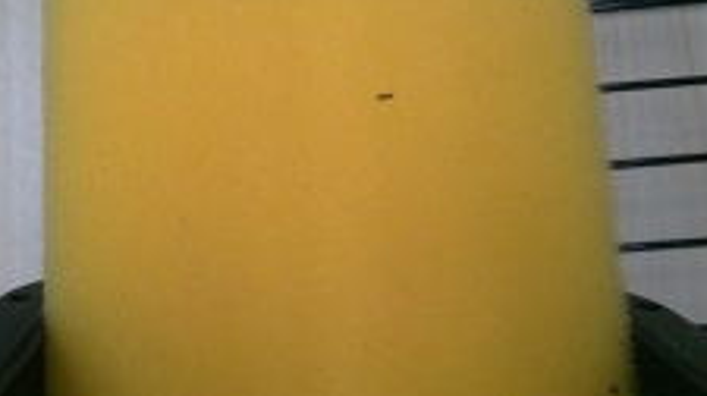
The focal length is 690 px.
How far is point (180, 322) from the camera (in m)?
0.075
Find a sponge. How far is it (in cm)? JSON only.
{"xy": [328, 281], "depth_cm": 7.5}
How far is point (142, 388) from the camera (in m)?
0.075
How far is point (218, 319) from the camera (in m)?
0.075
